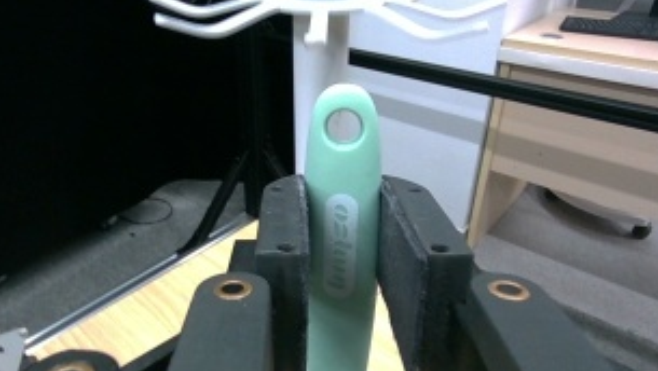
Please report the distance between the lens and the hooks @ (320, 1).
14.2 cm.
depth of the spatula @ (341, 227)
10.6 cm.
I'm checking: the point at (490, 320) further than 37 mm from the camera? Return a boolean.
True
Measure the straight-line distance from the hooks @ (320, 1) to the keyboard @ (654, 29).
160.9 cm.
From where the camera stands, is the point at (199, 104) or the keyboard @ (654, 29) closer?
The keyboard @ (654, 29).
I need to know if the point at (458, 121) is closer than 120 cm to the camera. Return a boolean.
False
